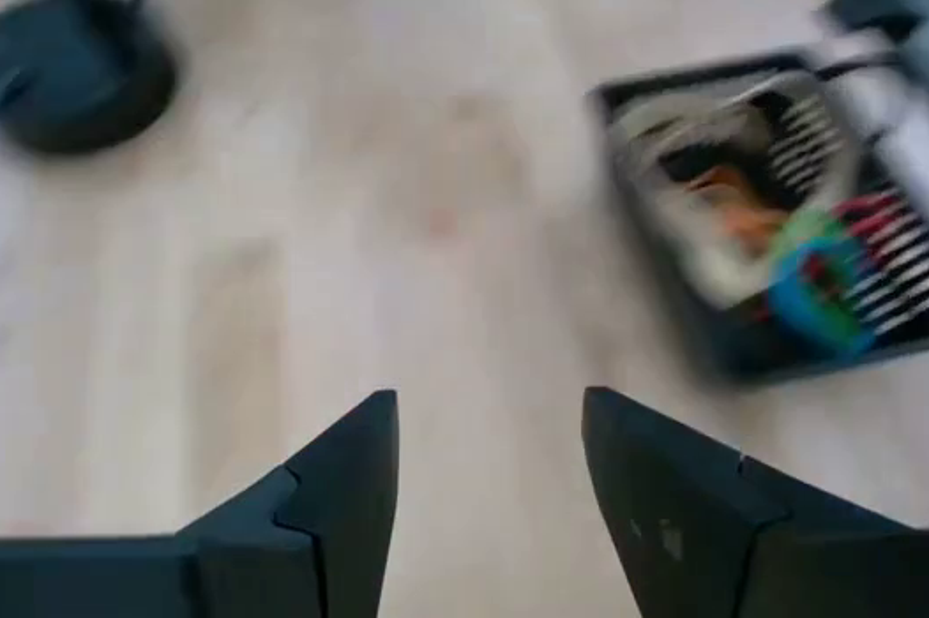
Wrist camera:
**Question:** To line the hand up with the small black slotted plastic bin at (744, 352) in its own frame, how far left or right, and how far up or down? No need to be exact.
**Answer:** right: 10 centimeters and down: 3 centimeters

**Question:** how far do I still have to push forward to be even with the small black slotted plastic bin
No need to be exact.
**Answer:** about 9 centimeters

